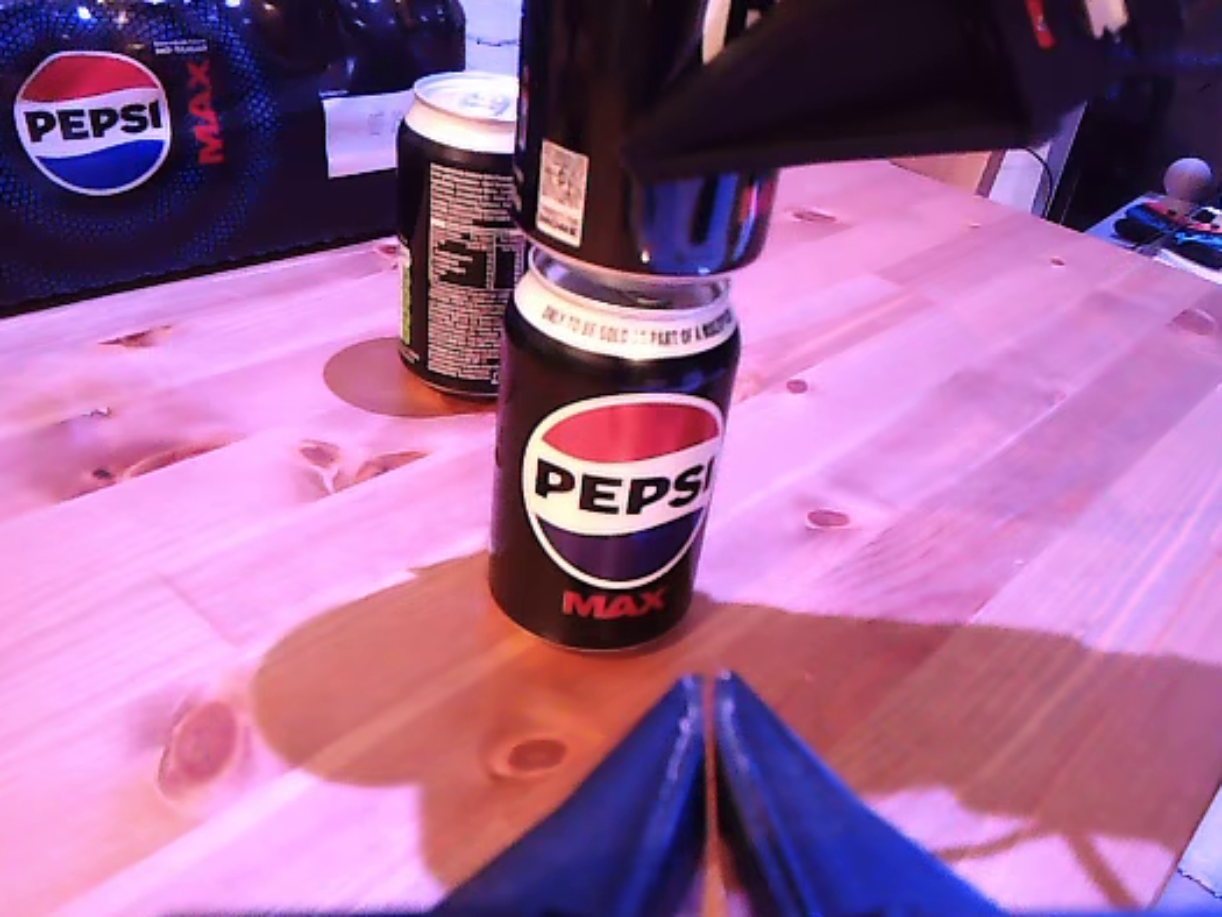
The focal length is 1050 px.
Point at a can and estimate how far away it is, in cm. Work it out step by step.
Location: (613, 417)
Edges: (496, 439), (712, 474)
Span in pixels = √((712 − 496)² + (474 − 439)²) = 219 px
True span ≈ 5.9 cm
Depth = focal length × true span ÷ span in pixels = 1050 × 5.9 ÷ 219 = 28.3 cm
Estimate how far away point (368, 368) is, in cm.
44.0
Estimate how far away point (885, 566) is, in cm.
38.0
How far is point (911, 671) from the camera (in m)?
0.335
